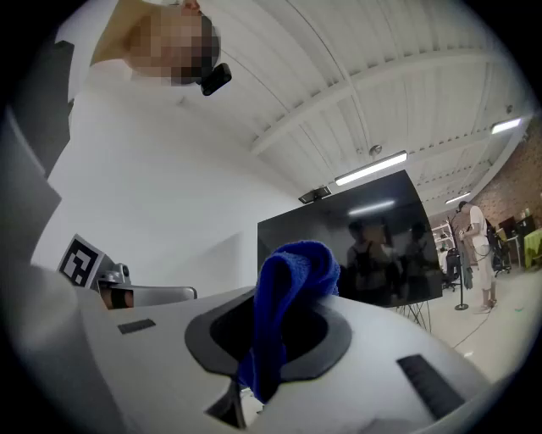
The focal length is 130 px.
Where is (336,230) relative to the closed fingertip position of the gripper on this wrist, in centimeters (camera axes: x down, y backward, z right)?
(2.6, -61.8, 40.2)

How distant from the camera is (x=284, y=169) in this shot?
224.8cm

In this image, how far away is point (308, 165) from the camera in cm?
217.0

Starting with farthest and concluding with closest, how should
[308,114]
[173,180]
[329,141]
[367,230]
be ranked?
[329,141] > [308,114] > [173,180] > [367,230]

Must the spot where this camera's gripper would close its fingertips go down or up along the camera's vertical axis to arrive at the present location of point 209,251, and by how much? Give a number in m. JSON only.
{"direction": "down", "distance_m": 0.217}

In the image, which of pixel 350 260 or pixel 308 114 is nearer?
pixel 350 260

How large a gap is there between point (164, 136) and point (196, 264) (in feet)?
3.907

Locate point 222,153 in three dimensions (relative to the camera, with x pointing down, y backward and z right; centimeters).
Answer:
(-74.9, -135.7, -57.2)

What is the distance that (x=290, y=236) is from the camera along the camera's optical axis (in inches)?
37.23

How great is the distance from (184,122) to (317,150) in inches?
73.65

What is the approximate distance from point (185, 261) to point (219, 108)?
173.1 centimetres

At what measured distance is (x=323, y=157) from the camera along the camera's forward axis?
1974 millimetres

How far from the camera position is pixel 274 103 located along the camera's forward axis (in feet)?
4.079

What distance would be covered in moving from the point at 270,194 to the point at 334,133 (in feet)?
4.315

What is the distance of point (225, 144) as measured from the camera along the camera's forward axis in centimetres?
144.3

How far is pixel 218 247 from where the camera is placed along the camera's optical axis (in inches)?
40.31

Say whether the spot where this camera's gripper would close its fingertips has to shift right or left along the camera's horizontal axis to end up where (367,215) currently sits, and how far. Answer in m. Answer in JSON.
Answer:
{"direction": "right", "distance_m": 0.545}

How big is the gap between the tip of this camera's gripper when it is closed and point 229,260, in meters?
1.079

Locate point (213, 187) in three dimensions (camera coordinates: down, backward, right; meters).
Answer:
(-0.291, -1.159, -0.553)

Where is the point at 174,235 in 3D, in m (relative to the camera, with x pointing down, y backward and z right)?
(0.125, -0.793, -0.701)

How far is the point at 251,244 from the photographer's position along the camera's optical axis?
1.316m

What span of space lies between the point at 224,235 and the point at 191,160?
0.777 meters

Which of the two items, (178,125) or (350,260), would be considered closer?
(350,260)

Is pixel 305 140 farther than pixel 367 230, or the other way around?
pixel 305 140

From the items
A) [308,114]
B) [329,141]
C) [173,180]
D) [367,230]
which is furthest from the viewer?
[329,141]

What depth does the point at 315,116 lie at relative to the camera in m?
1.357

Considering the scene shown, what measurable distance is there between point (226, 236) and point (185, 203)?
0.454m
